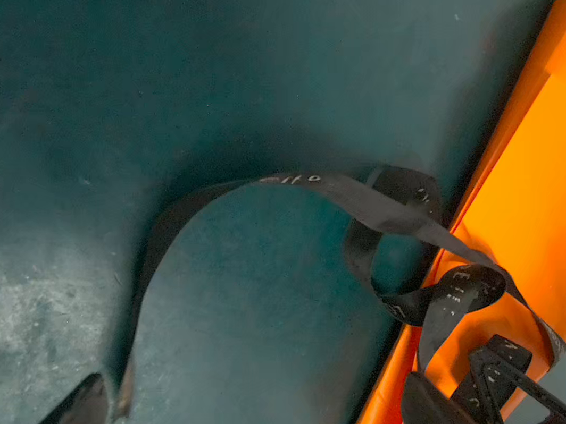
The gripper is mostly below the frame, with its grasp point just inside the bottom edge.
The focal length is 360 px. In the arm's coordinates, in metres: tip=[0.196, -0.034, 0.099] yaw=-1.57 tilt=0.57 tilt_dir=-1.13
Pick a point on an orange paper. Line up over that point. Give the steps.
Orange paper: at (549, 218)
Spot straight below the gripper: (154, 272)
Offset right in the picture ≈ 0.312 m
Offset up in the picture ≈ -0.013 m (as if seen from straight overhead; perspective puts the point's pixel above the landing spot)
Picture right, in the arm's axes = (cos(yaw), sin(yaw)) = (cos(-1.57), sin(-1.57)) = (0.001, -1.000)
Picture up, in the arm's axes = (-sin(yaw), cos(yaw)) = (1.000, 0.001)
Move = offset right · picture right + offset up · picture up = 0.312 · (0.001, -1.000) + (-0.013) · (1.000, 0.001) = (-0.013, -0.312) m
Target = tip + move = (0.196, -0.034) + (-0.013, -0.312) = (0.183, -0.346) m
Length of the move = √((-0.013)² + (-0.312)²) = 0.312 m
Lined up before the move (within 0.02 m)? 0.312 ≥ 0.02, so no
